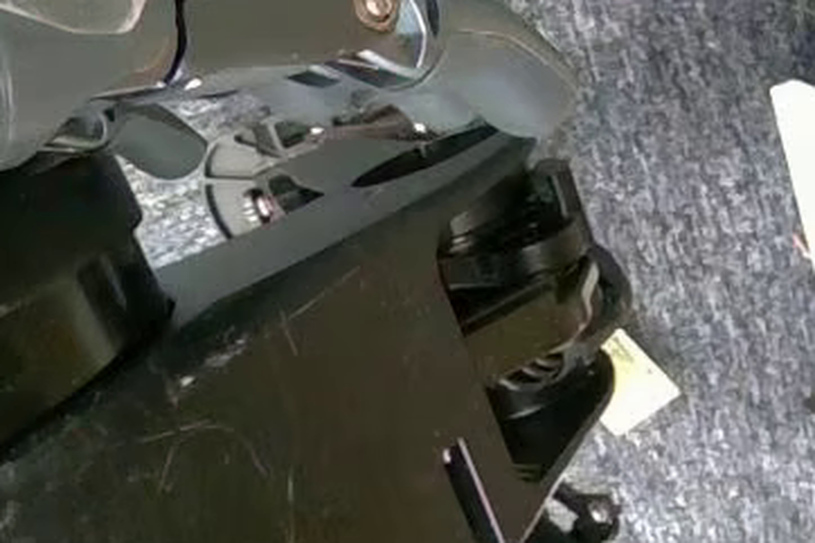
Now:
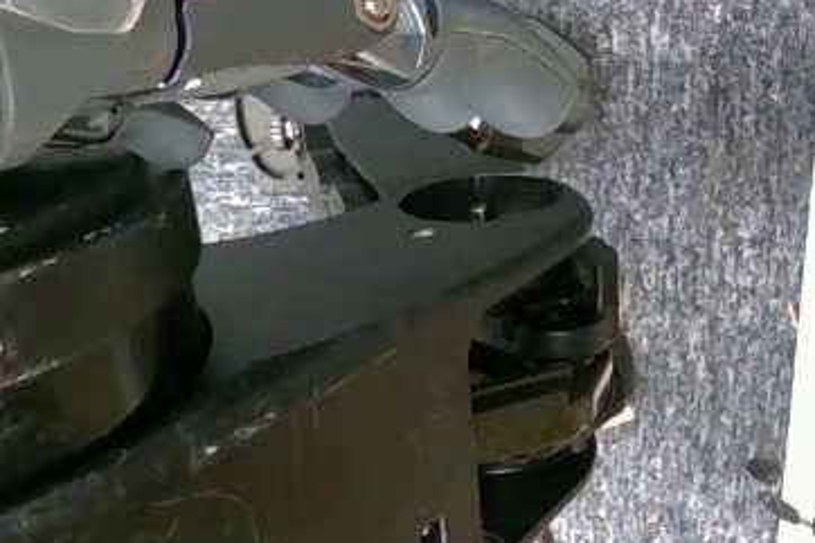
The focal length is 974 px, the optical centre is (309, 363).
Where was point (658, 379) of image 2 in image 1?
[692, 349]
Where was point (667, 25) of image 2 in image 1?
[588, 10]
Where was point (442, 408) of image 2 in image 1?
[426, 325]
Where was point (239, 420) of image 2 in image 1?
[209, 349]
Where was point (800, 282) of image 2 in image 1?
[797, 212]
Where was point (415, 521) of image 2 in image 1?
[431, 445]
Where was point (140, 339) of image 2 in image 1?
[91, 289]
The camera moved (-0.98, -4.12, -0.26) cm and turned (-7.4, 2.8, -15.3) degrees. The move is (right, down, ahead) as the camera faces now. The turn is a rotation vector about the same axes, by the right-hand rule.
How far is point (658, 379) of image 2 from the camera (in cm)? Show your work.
Same point in image 1: (692, 349)
Lens distortion: small
Corrected for the turn = (692, 349) rotated by (7.4, -2.8, 15.3) degrees = (647, 320)
Disparity in y = 320 - 379 = -59 px
Pixels from centre = 320 - 363 = -43 px
Depth = (focal length × move down - pixels from centre × move ahead) / disparity = (974 × (-4.12) - (-43) × (-0.26)) / (-59) = (-4012.88 - 11.18) / (-59) = -4024.06 / (-59) = 68.2 cm
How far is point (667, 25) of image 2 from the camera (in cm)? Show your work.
Same point in image 1: (588, 10)
Lens distortion: small
Corrected for the turn = (588, 10) rotated by (7.4, -2.8, 15.3) degrees = (653, -46)
Disparity in y = -46 - 25 = -71 px
Pixels from centre = -46 - 363 = -409 px
Depth = (focal length × move down - pixels from centre × move ahead) / disparity = (974 × (-4.12) - (-409) × (-0.26)) / (-71) = (-4012.88 - 106.34) / (-71) = -4119.22 / (-71) = 58.0 cm
